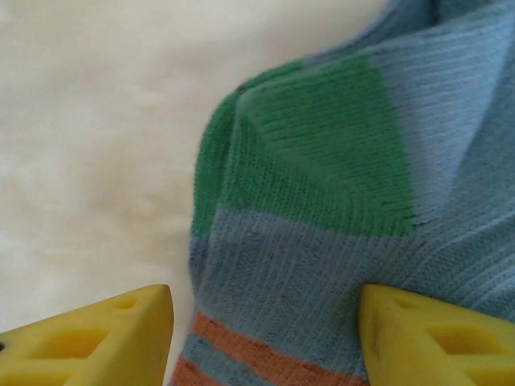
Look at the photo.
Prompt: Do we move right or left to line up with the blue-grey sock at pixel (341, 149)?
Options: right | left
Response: right

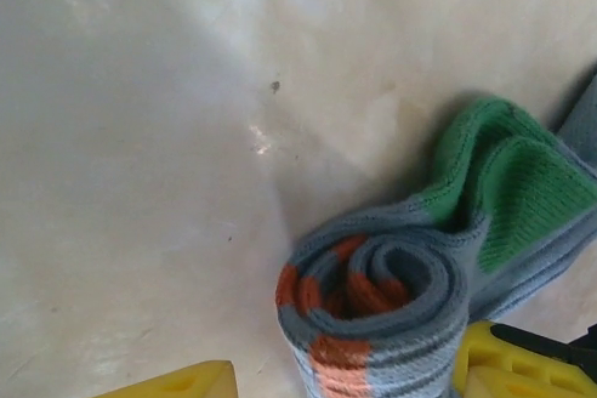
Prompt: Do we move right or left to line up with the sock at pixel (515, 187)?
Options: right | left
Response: right

